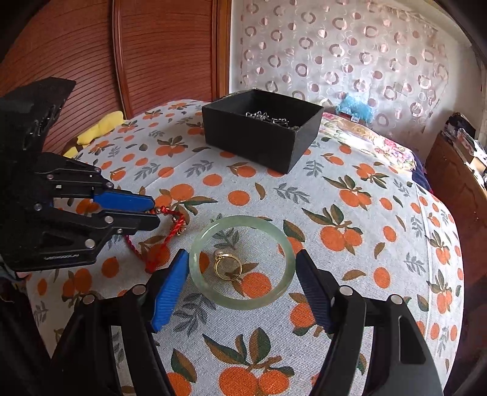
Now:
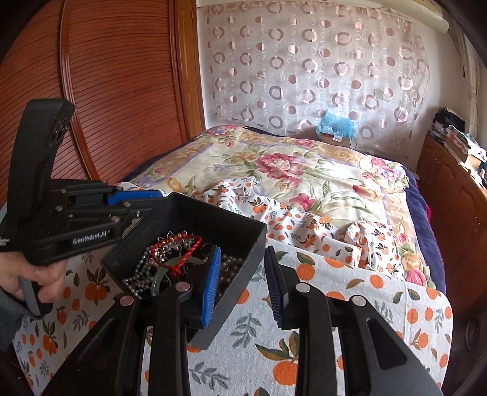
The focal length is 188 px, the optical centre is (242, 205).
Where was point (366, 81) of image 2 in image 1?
[388, 74]
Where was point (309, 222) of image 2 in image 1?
hidden
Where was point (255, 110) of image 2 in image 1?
[280, 83]
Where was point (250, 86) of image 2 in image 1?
[278, 61]
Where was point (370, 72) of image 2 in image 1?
[392, 66]
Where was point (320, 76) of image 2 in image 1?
[345, 61]
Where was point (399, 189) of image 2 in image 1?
[406, 169]
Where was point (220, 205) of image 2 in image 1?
hidden
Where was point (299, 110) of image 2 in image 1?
[322, 89]
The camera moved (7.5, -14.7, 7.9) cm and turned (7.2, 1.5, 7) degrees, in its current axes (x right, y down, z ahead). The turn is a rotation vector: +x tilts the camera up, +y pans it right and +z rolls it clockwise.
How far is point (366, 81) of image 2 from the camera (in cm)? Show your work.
Match in image 1: (388, 74)
Lens distortion: too large to triangulate
Depth ≈ 112.9 cm
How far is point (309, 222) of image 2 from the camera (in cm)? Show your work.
Match in image 1: hidden, so can't triangulate
Depth ≈ 58.6 cm
